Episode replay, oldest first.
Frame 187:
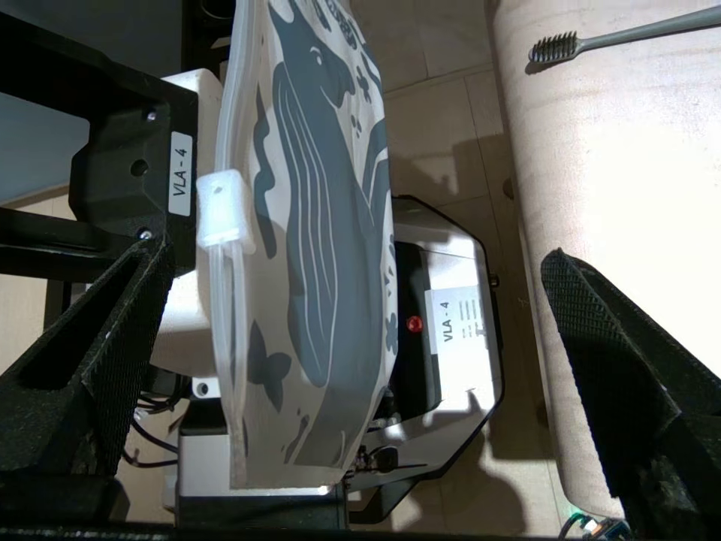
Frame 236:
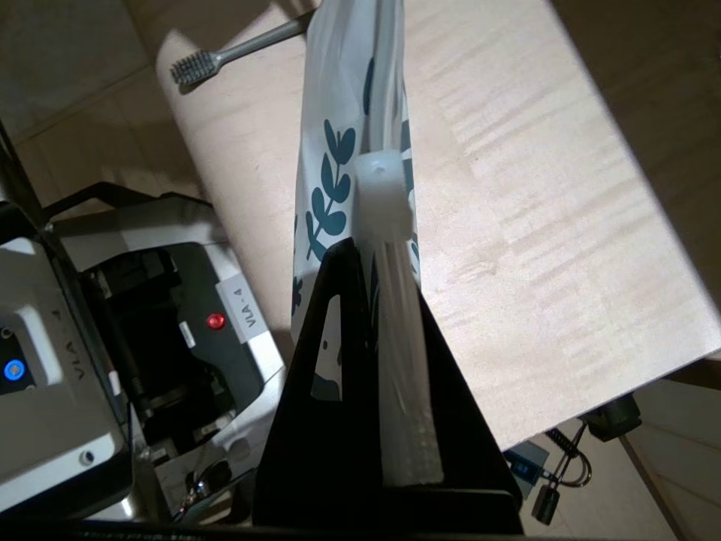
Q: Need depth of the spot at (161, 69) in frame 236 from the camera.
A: 10.4 in
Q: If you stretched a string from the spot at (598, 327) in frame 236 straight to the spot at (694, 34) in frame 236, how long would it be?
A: 6.4 in
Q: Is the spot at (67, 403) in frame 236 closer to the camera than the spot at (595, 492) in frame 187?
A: no
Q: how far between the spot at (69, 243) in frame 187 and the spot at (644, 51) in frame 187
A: 11.7 in
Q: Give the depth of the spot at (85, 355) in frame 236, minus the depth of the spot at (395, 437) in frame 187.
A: -14.4 in
